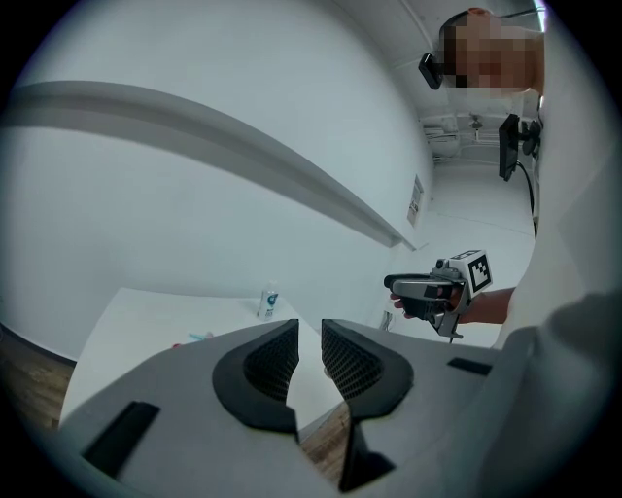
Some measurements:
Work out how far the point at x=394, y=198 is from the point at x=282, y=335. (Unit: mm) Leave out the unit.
1399
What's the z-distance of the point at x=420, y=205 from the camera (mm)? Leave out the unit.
1710
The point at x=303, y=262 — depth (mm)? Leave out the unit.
926
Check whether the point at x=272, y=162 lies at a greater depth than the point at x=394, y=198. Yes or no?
no
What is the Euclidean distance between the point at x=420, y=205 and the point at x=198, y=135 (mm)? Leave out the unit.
2354
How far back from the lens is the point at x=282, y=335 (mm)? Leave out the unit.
86
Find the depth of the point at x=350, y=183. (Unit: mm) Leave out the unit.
794
